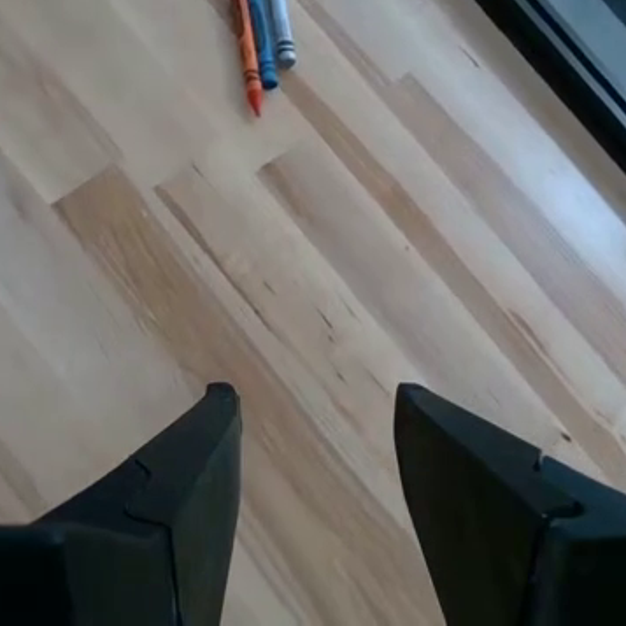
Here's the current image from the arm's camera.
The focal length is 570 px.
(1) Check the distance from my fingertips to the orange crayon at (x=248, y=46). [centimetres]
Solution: My estimate: 24.6 cm.
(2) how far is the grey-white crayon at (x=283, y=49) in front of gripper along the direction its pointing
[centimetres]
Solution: Approximately 23.5 cm.
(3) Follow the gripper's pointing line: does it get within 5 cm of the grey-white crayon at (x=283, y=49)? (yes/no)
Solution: no
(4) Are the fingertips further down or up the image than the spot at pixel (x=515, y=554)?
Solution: The fingertips are further up in the image.
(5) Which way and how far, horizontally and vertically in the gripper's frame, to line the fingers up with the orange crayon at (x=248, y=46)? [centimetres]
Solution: It's 2.4 cm left and 8.1 cm up in the gripper's frame.
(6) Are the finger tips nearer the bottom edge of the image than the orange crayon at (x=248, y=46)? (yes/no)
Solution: Yes.
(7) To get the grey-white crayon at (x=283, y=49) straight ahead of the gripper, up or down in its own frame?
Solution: You'd move up.
